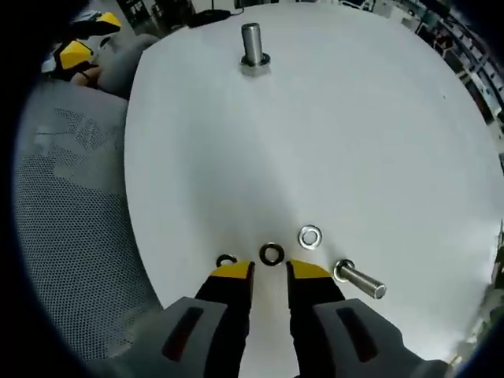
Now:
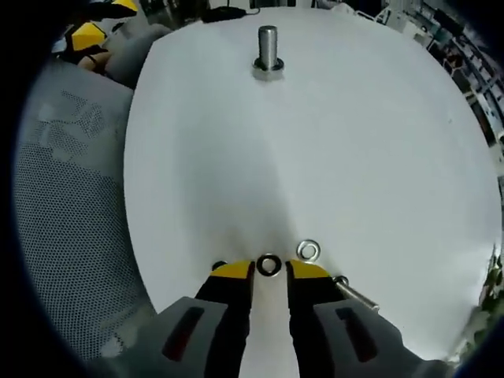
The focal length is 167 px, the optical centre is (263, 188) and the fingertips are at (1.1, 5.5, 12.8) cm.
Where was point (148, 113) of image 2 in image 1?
[144, 119]
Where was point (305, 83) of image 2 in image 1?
[293, 75]
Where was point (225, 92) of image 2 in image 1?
[215, 91]
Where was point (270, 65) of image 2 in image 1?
[257, 61]
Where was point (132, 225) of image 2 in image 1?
[136, 227]
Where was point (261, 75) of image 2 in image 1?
[248, 72]
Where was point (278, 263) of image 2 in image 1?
[280, 252]
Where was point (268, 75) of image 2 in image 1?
[255, 70]
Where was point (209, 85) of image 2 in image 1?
[199, 86]
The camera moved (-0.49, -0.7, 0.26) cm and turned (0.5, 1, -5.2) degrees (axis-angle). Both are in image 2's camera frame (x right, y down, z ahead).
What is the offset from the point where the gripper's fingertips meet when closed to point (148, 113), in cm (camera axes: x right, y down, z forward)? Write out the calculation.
In image 1: (144, 119)
Lens distortion: too large to triangulate
Estimated depth ≈ 16.5 cm
Right of the camera ≈ -15.1 cm
Down from the camera ≈ -9.8 cm
From the fingertips = (right, down, depth) − fingertips = (-15.1, -9.8, 16.5) − (1.1, 5.5, 12.8) = (-16.2, -15.3, 3.7) cm
Would closing now pinch that exact spot? no
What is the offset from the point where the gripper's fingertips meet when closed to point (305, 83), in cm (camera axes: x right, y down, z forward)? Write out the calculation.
In image 1: (293, 75)
Lens distortion: too large to triangulate
Estimated depth ≈ 16.7 cm
Right of the camera ≈ 5.1 cm
Down from the camera ≈ -12.6 cm
From the fingertips = (right, down, depth) − fingertips = (5.1, -12.6, 16.7) − (1.1, 5.5, 12.8) = (4.0, -18.1, 3.9) cm
Would closing now pinch that exact spot? no
